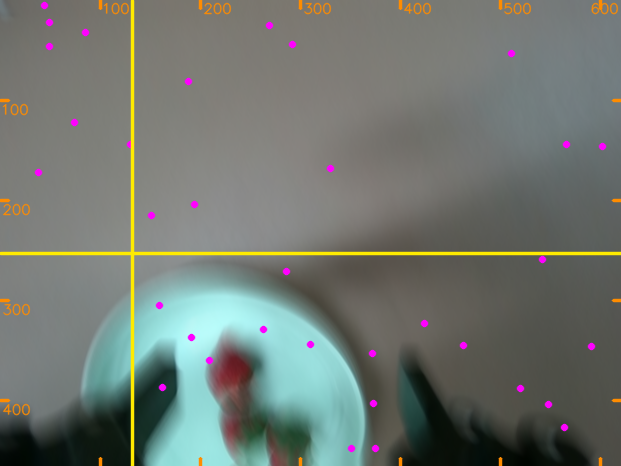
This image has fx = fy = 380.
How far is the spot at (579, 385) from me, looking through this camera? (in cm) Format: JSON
{"value_cm": 25.3}
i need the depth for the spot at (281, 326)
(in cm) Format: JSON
{"value_cm": 26.0}
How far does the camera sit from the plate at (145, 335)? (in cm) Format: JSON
{"value_cm": 26.9}
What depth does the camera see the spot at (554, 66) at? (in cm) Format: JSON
{"value_cm": 23.5}
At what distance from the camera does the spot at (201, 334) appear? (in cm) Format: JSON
{"value_cm": 27.0}
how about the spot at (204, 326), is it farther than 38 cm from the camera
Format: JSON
{"value": false}
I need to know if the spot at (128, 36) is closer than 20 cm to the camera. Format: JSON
{"value": false}
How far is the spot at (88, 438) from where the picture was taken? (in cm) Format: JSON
{"value_cm": 9.6}
